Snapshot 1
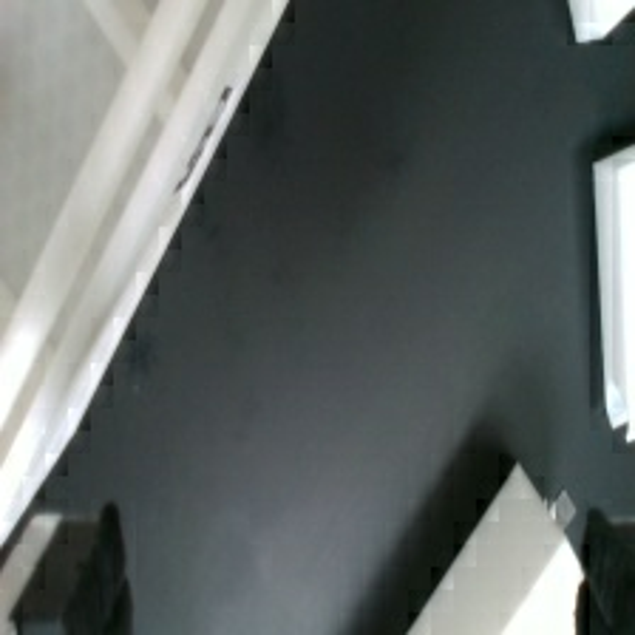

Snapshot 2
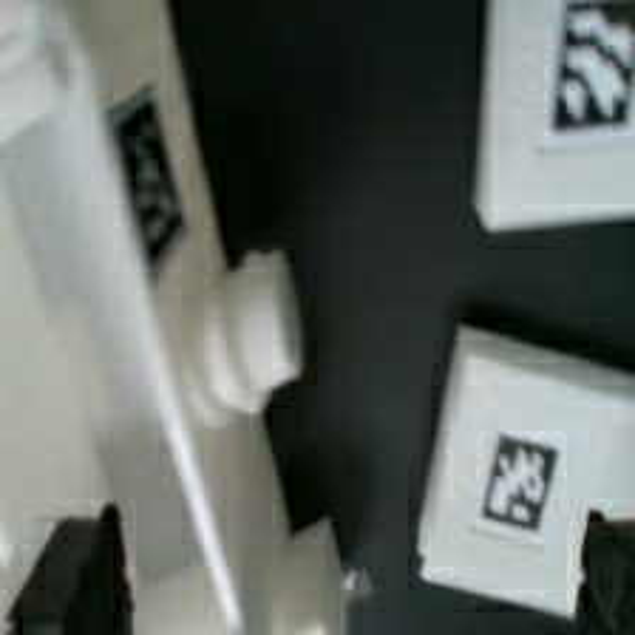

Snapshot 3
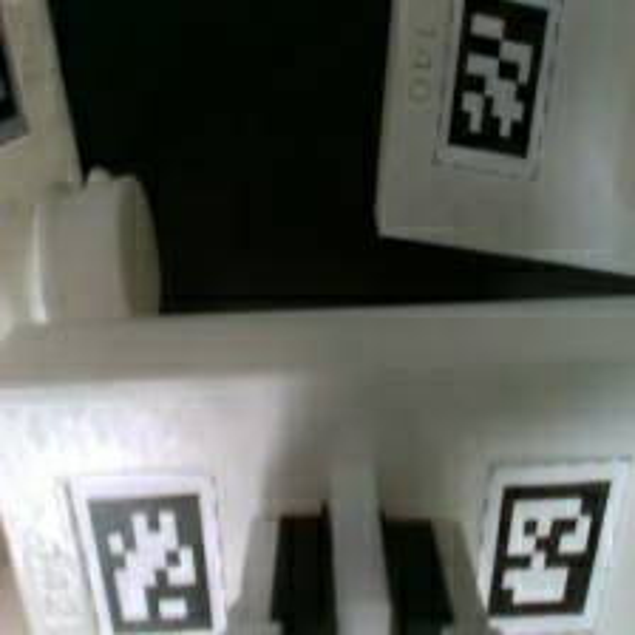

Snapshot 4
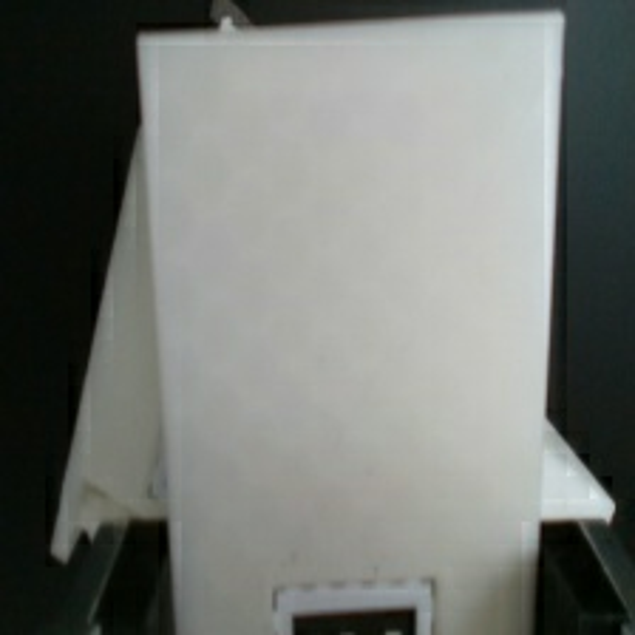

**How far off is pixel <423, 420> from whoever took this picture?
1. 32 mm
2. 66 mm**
2

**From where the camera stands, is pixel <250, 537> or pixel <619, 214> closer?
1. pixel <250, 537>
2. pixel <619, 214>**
1

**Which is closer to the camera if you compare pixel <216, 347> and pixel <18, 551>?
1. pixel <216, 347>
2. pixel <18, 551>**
1

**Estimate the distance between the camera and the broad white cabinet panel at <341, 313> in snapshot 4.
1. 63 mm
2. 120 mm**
1

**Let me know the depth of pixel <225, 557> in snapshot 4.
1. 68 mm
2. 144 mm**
1

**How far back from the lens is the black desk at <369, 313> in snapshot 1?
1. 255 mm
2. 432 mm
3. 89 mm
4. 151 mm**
4

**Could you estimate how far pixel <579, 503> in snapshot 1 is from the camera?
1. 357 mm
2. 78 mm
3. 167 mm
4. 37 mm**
3

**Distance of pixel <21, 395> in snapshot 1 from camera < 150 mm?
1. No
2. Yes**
2

